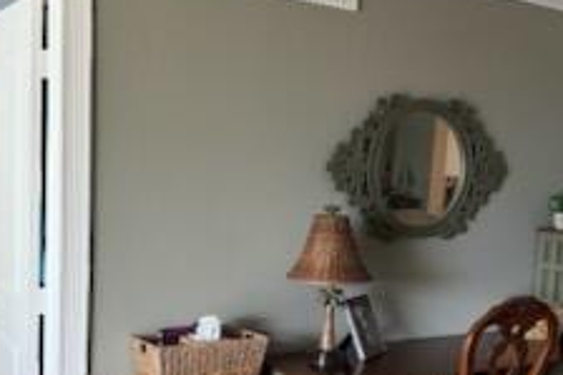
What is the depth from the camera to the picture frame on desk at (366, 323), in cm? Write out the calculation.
Opposite edges: (355, 295), (372, 359)
True span parallel to the image plane ≈ 25.4 cm
Apparent span = √((372 − 355)² + (359 − 295)²) = 66 px
Focal length ≈ 850 px
Distance from the camera = focal length × true span / apparent span = 850 × 25.4 / 66 = 327.1 cm
